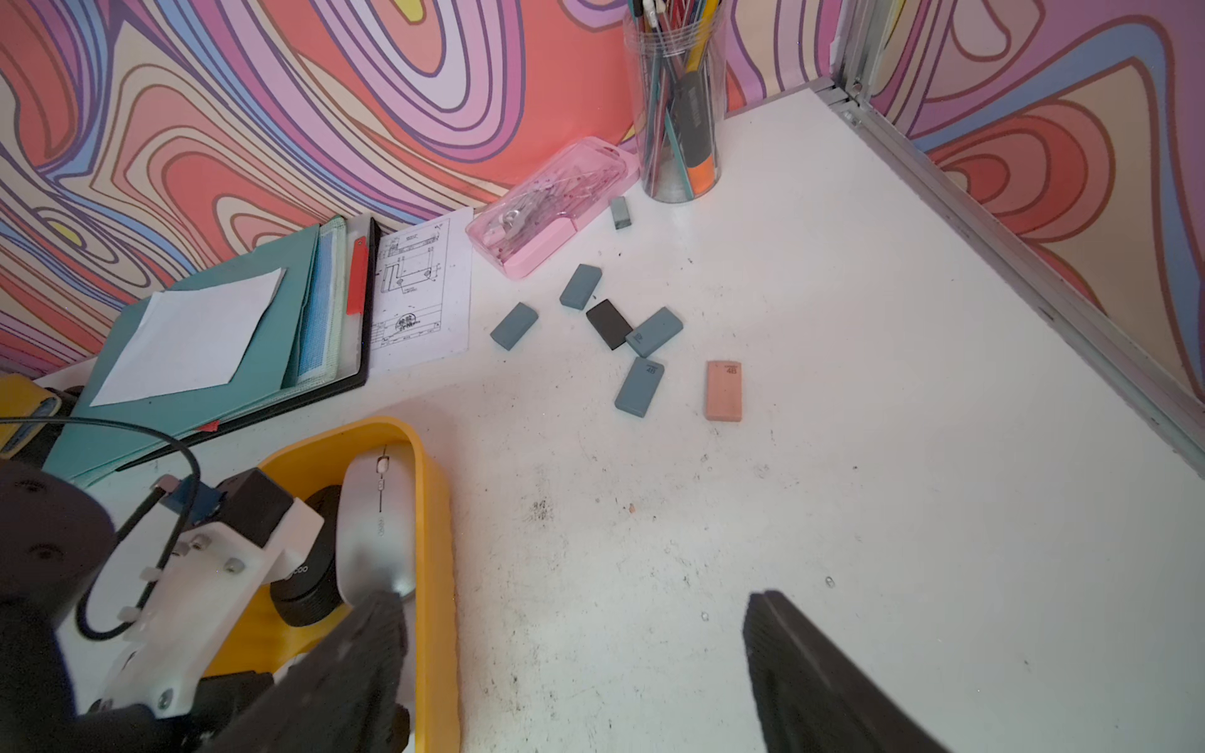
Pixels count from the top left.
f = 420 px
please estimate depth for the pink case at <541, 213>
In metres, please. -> Around 0.481 m
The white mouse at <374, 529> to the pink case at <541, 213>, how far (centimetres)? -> Around 34.7 cm
